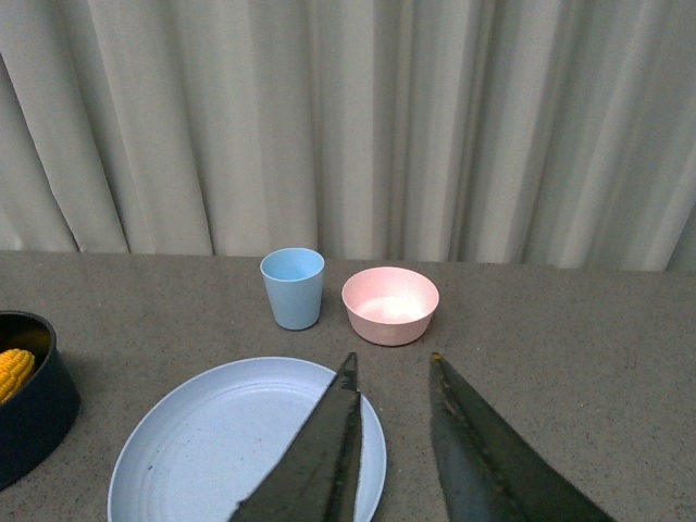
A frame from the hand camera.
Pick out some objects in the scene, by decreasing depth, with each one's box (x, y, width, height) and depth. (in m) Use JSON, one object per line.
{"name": "gray curtain", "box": [0, 0, 696, 270], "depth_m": 0.625}
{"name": "pink bowl", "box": [343, 266, 96, 80], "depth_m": 0.589}
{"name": "blue cup", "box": [260, 248, 64, 83], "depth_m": 0.575}
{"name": "yellow corn", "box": [0, 348, 35, 55], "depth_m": 0.436}
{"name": "white plate", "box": [108, 357, 278, 165], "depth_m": 0.402}
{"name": "black pot", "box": [0, 311, 80, 179], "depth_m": 0.375}

